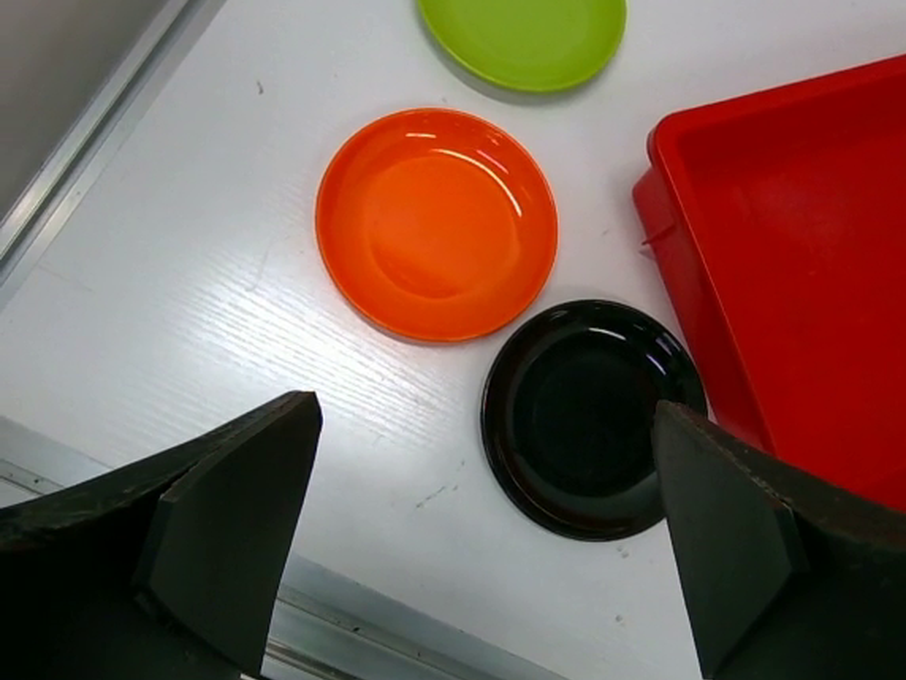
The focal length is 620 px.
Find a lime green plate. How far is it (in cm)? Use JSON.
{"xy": [532, 22], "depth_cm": 43.4}
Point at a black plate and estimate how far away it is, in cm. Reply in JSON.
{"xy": [575, 384], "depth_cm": 39.6}
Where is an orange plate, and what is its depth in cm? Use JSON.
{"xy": [434, 205], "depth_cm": 39.7}
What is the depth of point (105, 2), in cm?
37.8
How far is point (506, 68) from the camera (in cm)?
42.0
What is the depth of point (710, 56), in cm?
46.6
